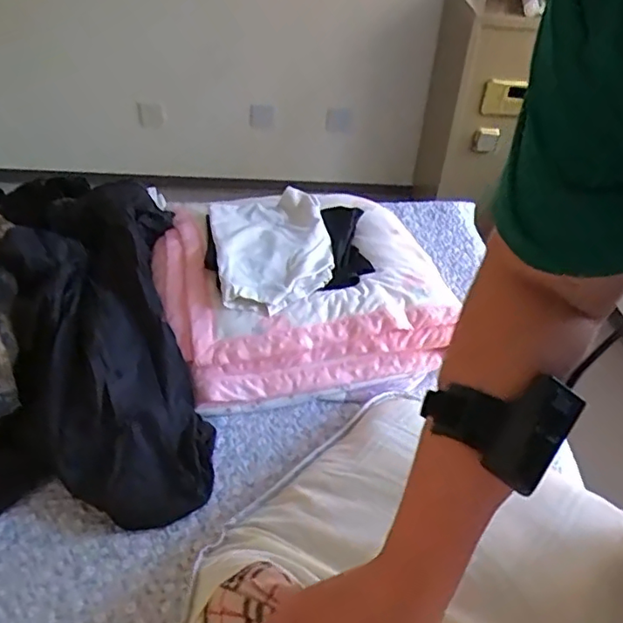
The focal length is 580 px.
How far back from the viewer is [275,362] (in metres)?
0.871

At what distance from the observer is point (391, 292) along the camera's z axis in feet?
2.956

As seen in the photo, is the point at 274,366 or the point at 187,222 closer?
the point at 274,366

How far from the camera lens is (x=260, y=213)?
3.575 ft

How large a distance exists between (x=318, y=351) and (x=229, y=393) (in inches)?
5.79

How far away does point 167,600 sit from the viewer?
0.663 meters

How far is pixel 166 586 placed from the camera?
0.674m

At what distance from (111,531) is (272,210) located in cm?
62.3

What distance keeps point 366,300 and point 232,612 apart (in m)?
0.507

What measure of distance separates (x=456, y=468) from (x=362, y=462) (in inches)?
12.75

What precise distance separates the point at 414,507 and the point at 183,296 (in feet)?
1.867

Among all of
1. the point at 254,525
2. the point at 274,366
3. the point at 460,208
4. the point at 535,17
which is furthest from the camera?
the point at 535,17

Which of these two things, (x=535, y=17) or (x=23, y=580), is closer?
(x=23, y=580)

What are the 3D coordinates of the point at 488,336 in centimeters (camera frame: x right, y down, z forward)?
(12.3, 1.7, 40.2)

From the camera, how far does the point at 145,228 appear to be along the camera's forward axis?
1035 mm

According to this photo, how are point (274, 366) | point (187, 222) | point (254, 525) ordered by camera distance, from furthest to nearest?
point (187, 222) → point (274, 366) → point (254, 525)

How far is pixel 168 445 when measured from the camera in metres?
0.765

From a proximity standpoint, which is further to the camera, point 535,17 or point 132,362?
point 535,17

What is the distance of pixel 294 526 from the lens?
0.640 meters

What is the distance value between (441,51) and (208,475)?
67.45 inches

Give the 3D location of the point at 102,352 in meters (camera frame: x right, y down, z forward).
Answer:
(-0.291, 0.058, 0.807)

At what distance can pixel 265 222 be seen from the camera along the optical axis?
107.2 cm

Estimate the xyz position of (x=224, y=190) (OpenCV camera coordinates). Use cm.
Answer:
(-36.6, -51.0, 244.4)
